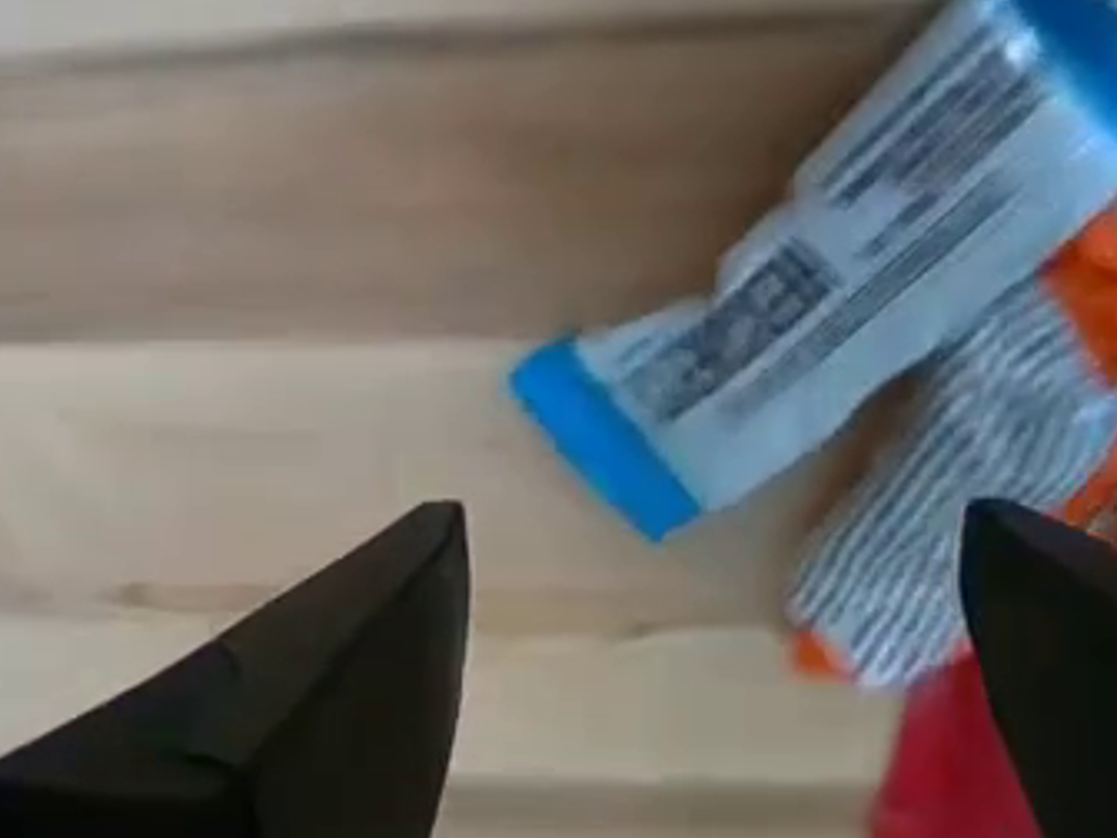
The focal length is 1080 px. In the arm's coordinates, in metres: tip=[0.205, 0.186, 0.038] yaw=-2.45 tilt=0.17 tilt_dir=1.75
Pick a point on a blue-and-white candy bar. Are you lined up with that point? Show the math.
Blue-and-white candy bar: pixel (869, 217)
Spot straight below the gripper: (735, 384)
Error right in the image ≈ 0.015 m
Error up in the image ≈ 0.023 m
Image right, in the arm's axes = (cos(yaw), sin(yaw)) = (cos(-2.45), sin(-2.45)) = (-0.770, -0.638)
Image up, in the arm's axes = (-sin(yaw), cos(yaw)) = (0.638, -0.770)
Move = error right * image right + error up * image up = 0.015 * (-0.770, -0.638) + 0.023 * (0.638, -0.770) = (0.003, -0.027) m
Target = tip + move = (0.205, 0.186) + (0.003, -0.027) = (0.208, 0.159) m
Length of the move = sqrt(0.003^2 + (-0.027)^2) = 0.027 m
Lined up (within 0.02 m)? 0.027 >= 0.02, so no
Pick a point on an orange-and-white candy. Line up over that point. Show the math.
Orange-and-white candy: pixel (995, 443)
Spot straight below the gripper: (735, 384)
Error right in the image ≈ 0.033 m
Error up in the image ≈ -0.005 m
Image right, in the arm's axes = (cos(yaw), sin(yaw)) = (cos(-2.45), sin(-2.45)) = (-0.770, -0.638)
Image up, in the arm's axes = (-sin(yaw), cos(yaw)) = (0.638, -0.770)
Move = error right * image right + error up * image up = 0.033 * (-0.770, -0.638) + (-0.005) * (0.638, -0.770) = (-0.029, -0.017) m
Target = tip + move = (0.205, 0.186) + (-0.029, -0.017) = (0.176, 0.169) m
Length of the move = sqrt((-0.029)^2 + (-0.017)^2) = 0.034 m
Lined up before moving (within 0.02 m)? 0.034 >= 0.02, so no
